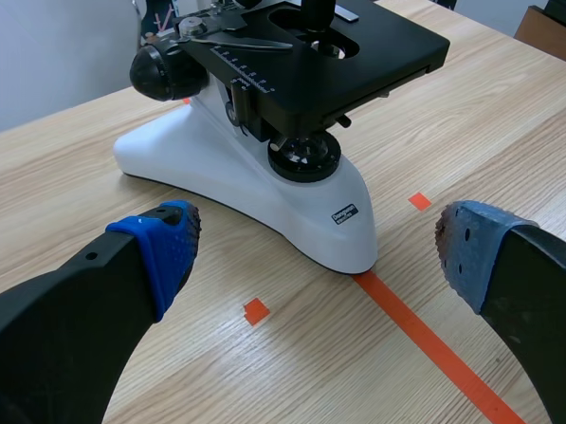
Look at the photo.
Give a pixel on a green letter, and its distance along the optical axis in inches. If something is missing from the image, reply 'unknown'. unknown
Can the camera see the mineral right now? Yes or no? No.
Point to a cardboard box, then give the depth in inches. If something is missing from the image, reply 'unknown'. (551, 29), 31.5 inches
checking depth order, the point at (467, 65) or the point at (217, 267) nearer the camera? The point at (217, 267).
